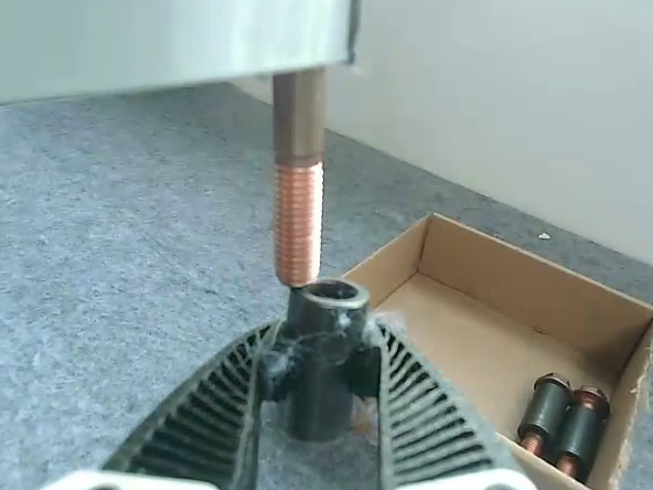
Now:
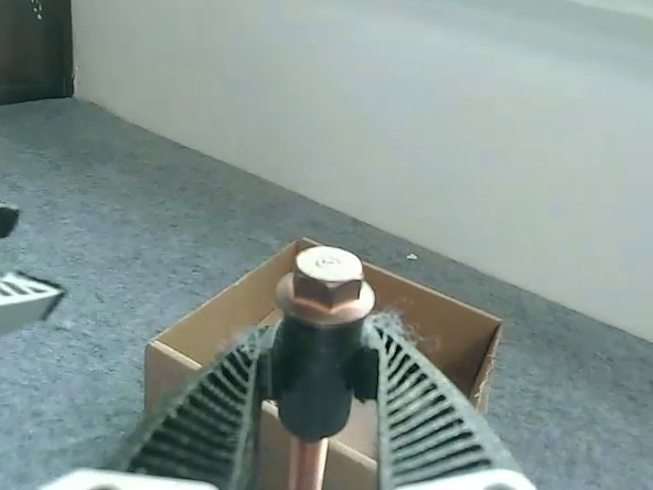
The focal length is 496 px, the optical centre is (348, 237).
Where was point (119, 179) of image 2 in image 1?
[252, 154]
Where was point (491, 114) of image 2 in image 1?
[649, 79]
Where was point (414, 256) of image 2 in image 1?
[546, 236]
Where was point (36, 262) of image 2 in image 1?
[185, 229]
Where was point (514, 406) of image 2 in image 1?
out of view
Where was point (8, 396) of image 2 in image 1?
[168, 351]
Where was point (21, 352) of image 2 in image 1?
[179, 312]
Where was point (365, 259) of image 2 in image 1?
[495, 237]
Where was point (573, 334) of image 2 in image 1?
out of view
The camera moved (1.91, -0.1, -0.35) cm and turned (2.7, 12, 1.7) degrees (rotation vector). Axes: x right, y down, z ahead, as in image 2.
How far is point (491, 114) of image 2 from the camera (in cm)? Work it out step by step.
Same point in image 1: (649, 79)
Lens distortion: small
Corrected for the turn = (649, 79) rotated by (-2.7, -12, -1.7) degrees = (515, 111)
Shift in x = 515 - 491 = 24 px
Pixels from centre = 515 - 348 = 167 px
Depth = (focal length × move right - pixels from centre × move ahead) / shift = (496 × 1.91 - 167 × (-0.35)) / 24 = (947.36 - (-58.45)) / 24 = 1005.81 / 24 = 41.9 cm
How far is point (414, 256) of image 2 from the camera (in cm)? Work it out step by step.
Same point in image 1: (546, 236)
Lens distortion: small
Corrected for the turn = (546, 236) rotated by (-2.7, -12, -1.7) degrees = (434, 255)
Shift in x = 434 - 414 = 20 px
Pixels from centre = 434 - 348 = 86 px
Depth = (focal length × move right - pixels from centre × move ahead) / shift = (496 × 1.91 - 86 × (-0.35)) / 20 = (947.36 - (-30.1)) / 20 = 977.46 / 20 = 48.9 cm
